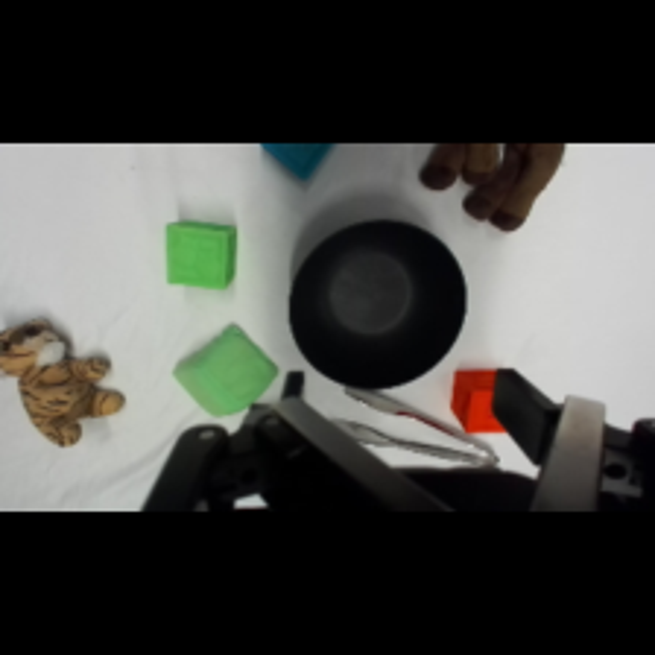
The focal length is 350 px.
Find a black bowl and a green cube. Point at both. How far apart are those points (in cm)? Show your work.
Black bowl: pixel (381, 302), depth ≈ 40.7 cm
Green cube: pixel (229, 372), depth ≈ 39.5 cm
Difference across the image ≈ 18.9 cm
Depth difference = 40.7 - 39.5 = 1.2 cm
Straight-line distance = sqrt(difference across the image^2 + depth difference^2) = sqrt(18.9^2 + 1.2^2) = 18.9 cm
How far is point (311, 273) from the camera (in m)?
0.364
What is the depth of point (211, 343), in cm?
40.5
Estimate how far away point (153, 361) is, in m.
0.423
